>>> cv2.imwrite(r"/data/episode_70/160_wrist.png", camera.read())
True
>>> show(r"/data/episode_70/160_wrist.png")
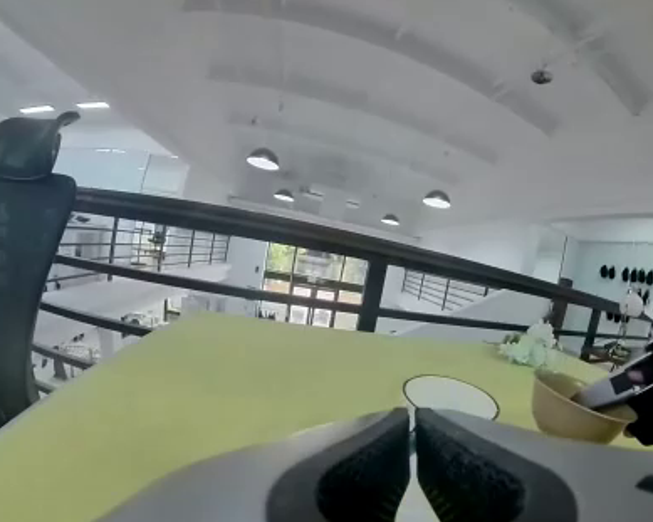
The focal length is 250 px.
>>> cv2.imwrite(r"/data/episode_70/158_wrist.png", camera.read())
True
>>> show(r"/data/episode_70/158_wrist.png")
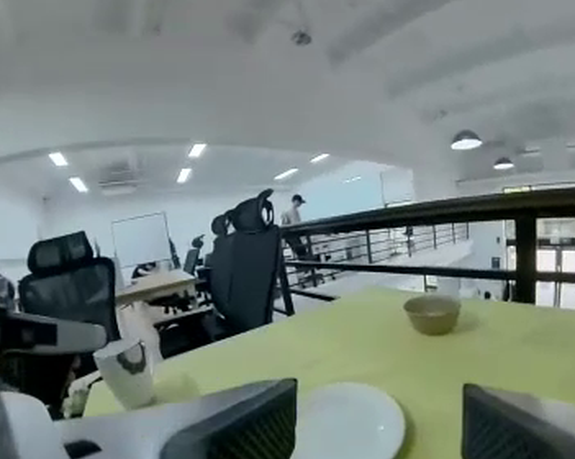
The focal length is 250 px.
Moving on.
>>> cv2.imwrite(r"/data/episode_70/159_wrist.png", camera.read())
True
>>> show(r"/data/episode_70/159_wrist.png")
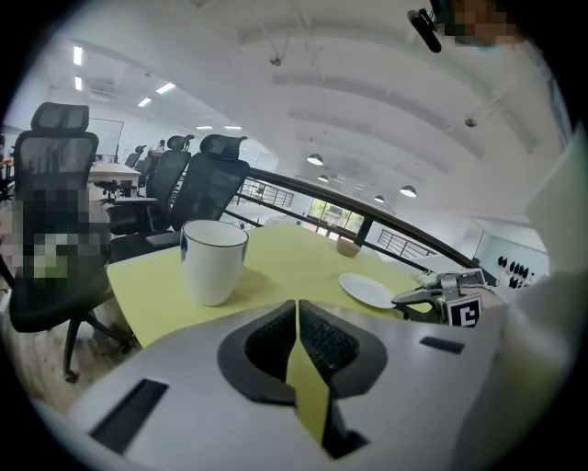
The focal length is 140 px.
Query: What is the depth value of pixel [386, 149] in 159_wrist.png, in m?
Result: 3.42 meters.
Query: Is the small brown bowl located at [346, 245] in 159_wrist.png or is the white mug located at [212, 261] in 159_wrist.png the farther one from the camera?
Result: The small brown bowl.
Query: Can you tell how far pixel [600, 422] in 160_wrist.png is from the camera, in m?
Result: 0.10 meters.
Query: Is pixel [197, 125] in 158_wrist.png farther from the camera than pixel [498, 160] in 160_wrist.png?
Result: Nope.
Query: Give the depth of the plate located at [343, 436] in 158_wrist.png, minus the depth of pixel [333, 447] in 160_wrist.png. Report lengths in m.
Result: 0.13 meters.
